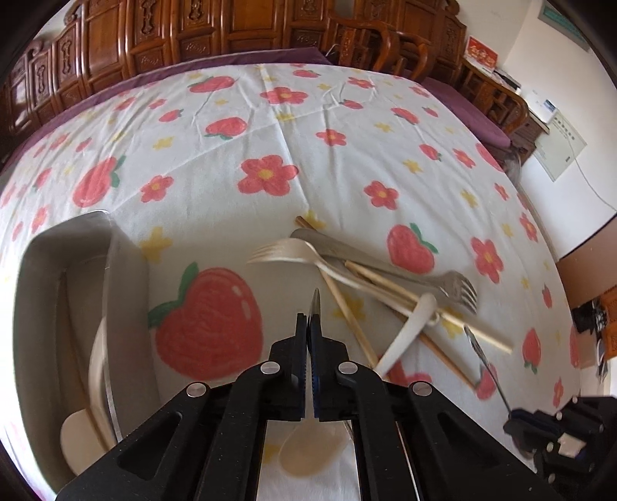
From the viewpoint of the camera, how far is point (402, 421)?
6.2cm

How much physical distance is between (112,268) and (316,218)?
152 millimetres

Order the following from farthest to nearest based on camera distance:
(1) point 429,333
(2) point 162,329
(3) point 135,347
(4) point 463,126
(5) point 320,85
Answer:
(4) point 463,126, (5) point 320,85, (1) point 429,333, (2) point 162,329, (3) point 135,347

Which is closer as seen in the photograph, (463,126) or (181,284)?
(181,284)

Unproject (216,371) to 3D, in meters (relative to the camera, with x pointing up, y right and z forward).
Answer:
(-0.069, -0.058, 0.131)

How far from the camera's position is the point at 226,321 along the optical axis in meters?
0.146

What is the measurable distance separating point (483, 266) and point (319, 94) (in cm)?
32.5

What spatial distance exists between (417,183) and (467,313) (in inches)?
5.77

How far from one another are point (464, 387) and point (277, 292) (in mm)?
170

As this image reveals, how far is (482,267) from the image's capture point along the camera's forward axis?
7.73 inches

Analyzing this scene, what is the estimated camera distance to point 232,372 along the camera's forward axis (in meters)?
0.132

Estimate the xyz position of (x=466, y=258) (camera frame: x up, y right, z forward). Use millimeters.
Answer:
(4, 156, 198)

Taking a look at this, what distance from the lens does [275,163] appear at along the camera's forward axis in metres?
0.213

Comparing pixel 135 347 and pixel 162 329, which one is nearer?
pixel 135 347

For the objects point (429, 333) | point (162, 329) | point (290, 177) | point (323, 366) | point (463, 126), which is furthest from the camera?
point (463, 126)

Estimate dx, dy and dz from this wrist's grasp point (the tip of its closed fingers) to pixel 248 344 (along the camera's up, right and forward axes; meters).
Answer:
(-0.018, -0.038, 0.011)

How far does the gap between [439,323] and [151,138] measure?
1.196ft

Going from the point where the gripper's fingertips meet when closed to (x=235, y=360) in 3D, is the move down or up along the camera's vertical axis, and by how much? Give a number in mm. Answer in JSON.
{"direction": "down", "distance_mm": 27}

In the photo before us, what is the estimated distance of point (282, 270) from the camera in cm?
16.7

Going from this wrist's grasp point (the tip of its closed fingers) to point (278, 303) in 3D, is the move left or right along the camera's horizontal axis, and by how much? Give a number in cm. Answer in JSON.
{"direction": "left", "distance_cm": 2.0}

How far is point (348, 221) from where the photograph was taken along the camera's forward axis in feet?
0.636

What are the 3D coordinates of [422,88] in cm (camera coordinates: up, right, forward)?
(43.0, 28.3, 41.9)

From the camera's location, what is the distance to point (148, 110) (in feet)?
0.814

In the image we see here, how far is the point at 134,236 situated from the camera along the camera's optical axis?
0.161 metres

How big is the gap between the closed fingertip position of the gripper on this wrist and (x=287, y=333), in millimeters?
25

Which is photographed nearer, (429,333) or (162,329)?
(162,329)

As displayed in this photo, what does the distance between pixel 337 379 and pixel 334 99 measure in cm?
36.3
